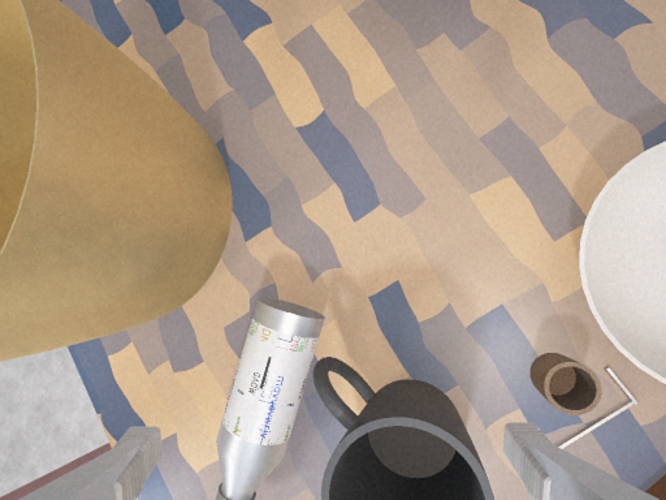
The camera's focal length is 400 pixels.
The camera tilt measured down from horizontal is 76 deg.
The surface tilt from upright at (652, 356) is 39 deg.
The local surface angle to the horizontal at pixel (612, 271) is 32 deg.
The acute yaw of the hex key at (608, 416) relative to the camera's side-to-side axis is 36 deg.
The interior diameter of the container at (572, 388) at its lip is 28mm.
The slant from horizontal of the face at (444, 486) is 86 deg.
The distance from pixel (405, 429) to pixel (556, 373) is 120mm.
